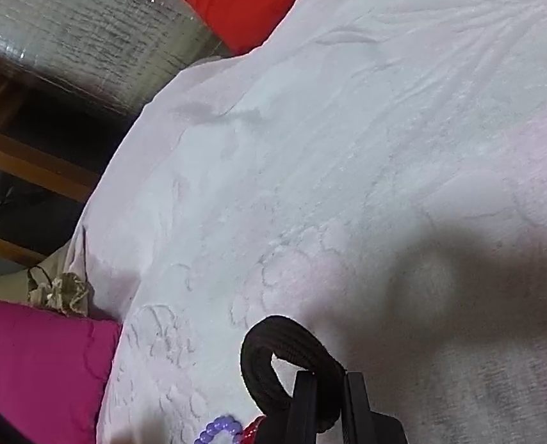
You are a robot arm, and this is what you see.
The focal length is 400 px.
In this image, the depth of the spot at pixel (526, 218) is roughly 12.0 cm.
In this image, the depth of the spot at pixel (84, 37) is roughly 81.0 cm.
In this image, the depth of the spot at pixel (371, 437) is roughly 8.1 cm.
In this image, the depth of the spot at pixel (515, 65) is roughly 14.5 cm.
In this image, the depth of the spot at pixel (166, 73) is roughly 93.7 cm.
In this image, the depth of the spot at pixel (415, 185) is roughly 16.8 cm.
